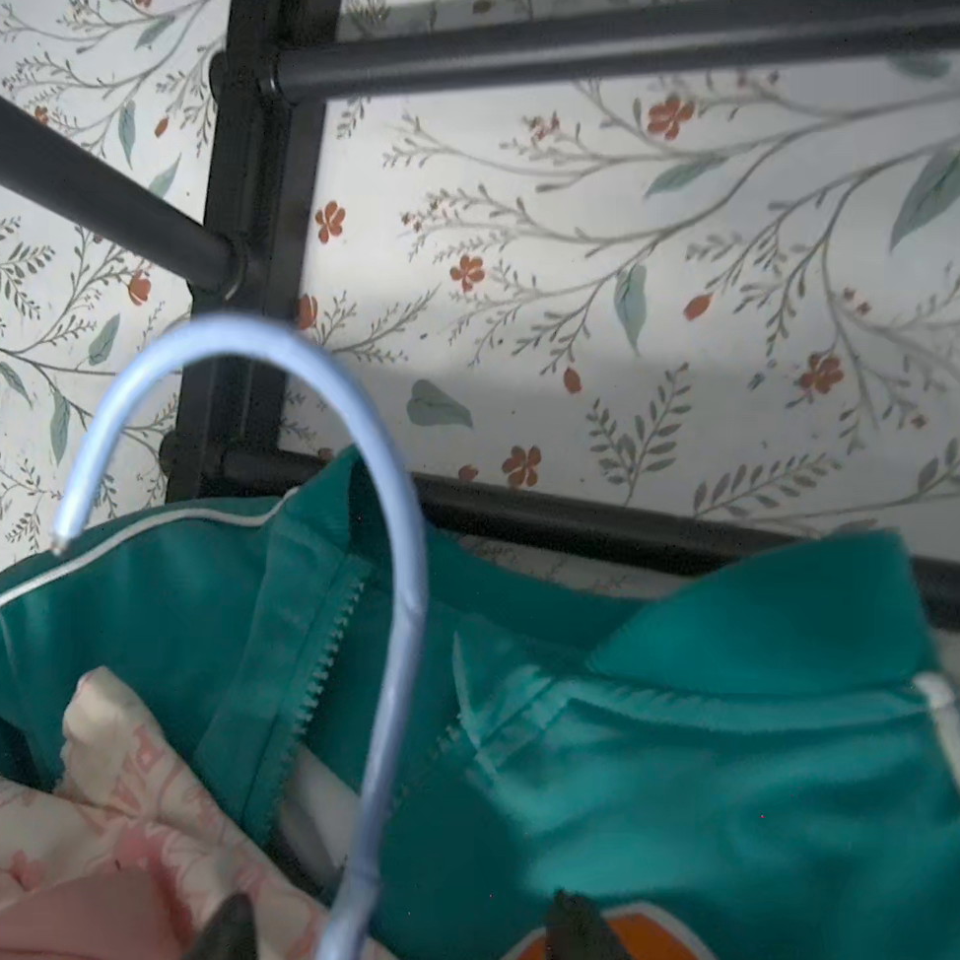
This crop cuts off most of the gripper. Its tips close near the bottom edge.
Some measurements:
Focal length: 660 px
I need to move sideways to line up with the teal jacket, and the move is 5 centimetres right.
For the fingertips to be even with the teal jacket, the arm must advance 4 centimetres.
